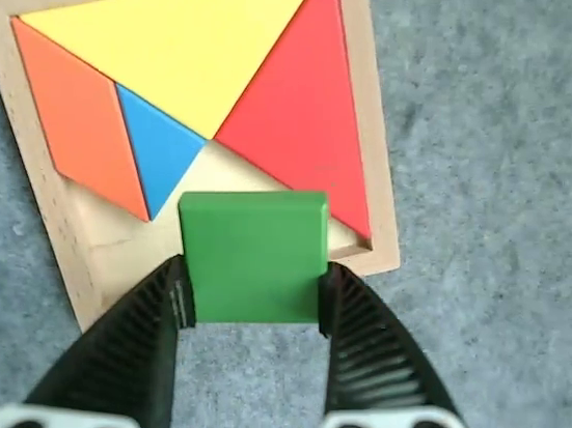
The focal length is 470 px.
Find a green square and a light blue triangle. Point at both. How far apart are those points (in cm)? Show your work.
Green square: pixel (253, 244), depth ~ 11.6 cm
Light blue triangle: pixel (166, 147), depth ~ 15.5 cm
Difference in the image plane ~ 4.0 cm
Depth difference = 15.5 - 11.6 = 3.9 cm
Distance = sqrt(difference in the image plane**2 + depth difference**2) = sqrt(4.0**2 + 3.9**2) = 5.6 cm
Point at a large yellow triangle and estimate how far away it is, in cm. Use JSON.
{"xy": [187, 46], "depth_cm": 14.7}
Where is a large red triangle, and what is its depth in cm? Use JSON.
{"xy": [291, 123], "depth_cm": 15.8}
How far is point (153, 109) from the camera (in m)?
0.151
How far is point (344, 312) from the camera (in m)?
0.104
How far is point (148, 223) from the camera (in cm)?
16.7
